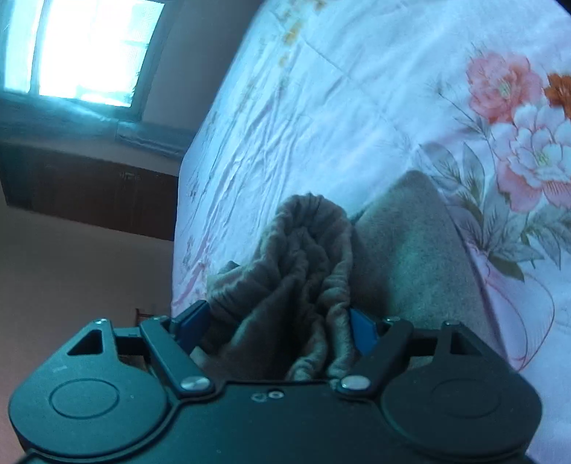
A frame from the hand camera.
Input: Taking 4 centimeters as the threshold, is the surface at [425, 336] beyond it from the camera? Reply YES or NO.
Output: YES
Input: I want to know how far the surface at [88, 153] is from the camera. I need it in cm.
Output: 161.8 centimeters
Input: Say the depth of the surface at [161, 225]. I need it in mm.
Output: 2410 millimeters
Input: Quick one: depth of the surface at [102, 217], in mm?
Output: 2151 millimeters
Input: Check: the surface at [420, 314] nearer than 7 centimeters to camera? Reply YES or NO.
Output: NO
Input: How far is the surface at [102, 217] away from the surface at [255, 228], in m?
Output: 2.423 meters
